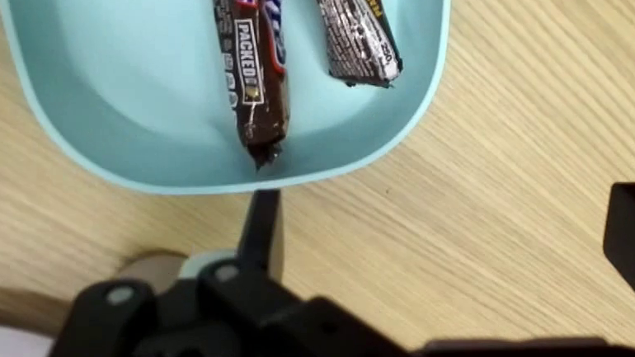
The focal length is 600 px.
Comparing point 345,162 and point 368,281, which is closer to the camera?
point 345,162

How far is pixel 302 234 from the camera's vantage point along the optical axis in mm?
328

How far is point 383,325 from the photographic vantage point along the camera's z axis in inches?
14.12

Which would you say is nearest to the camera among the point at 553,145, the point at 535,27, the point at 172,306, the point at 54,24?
the point at 172,306

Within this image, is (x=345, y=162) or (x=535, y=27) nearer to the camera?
(x=345, y=162)

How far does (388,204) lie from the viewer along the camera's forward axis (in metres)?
0.333

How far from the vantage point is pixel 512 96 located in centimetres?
32.6

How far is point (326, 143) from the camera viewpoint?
29.9 centimetres

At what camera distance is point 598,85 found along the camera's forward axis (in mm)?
335

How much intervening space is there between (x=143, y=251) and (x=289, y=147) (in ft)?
0.304

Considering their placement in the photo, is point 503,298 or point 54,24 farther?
point 503,298

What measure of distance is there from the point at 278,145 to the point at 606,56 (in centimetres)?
19.5

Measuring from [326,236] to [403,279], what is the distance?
0.185 ft

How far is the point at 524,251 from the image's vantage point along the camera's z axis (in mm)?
362

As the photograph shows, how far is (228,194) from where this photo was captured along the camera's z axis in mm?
312

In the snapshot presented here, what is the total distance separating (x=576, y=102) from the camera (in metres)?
0.336

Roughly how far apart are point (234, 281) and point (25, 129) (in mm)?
212

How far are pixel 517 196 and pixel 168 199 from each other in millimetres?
196

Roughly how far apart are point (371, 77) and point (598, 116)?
0.153 m

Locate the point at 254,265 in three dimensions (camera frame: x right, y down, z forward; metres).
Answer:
(-0.012, 0.017, 0.118)

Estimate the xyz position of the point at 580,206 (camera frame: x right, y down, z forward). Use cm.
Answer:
(15.9, 1.7, 36.0)

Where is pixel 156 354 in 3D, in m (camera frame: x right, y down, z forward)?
(-0.027, 0.030, 0.104)

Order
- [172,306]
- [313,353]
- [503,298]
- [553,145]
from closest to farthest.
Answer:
[313,353] → [172,306] → [553,145] → [503,298]
